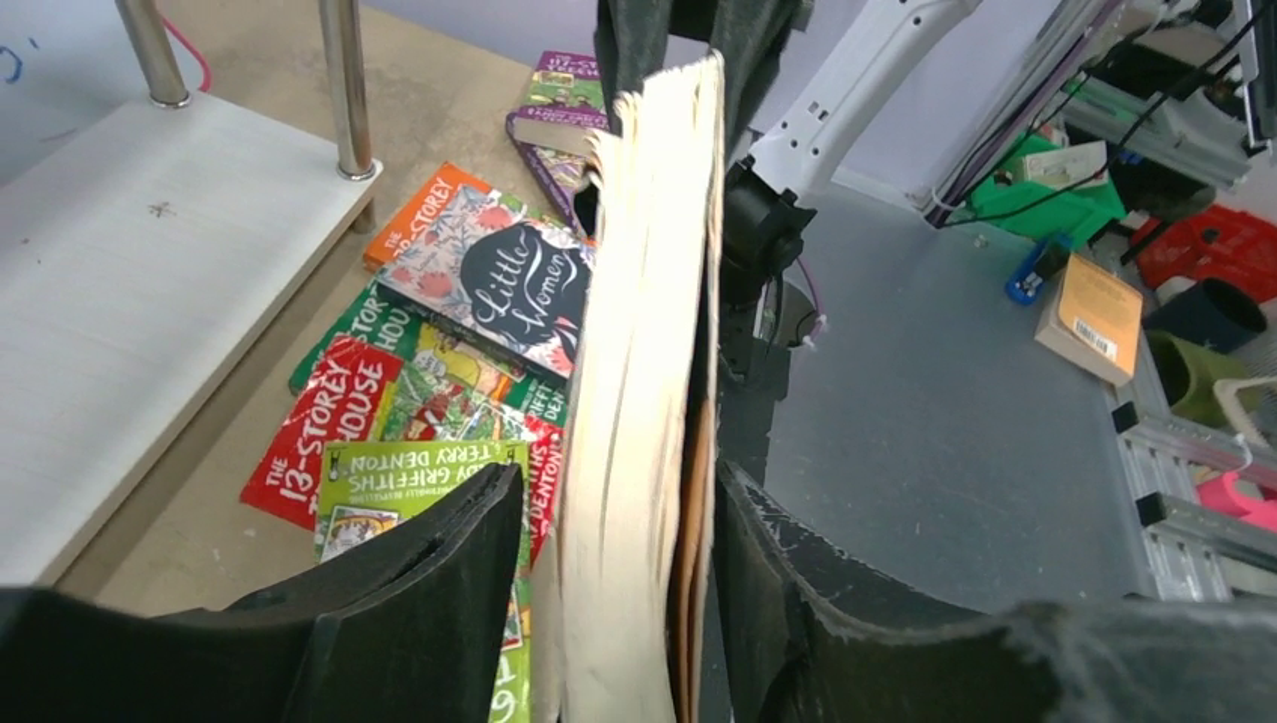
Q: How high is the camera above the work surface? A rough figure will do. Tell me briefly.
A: The lens's height over the work surface is 18 inches.
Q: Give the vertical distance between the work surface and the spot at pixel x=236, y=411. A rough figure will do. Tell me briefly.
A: The spot at pixel x=236, y=411 is 0 inches above the work surface.
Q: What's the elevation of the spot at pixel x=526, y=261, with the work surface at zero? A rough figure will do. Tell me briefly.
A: Measured up from the work surface, the spot at pixel x=526, y=261 is at 2 inches.
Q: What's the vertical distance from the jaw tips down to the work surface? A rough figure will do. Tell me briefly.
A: The tool tip's height over the work surface is 13 inches.
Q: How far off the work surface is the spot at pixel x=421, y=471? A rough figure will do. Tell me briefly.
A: Measured up from the work surface, the spot at pixel x=421, y=471 is at 2 inches.
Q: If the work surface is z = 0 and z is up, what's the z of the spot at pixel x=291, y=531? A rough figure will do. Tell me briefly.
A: Relative to the work surface, the height of the spot at pixel x=291, y=531 is 0 inches.
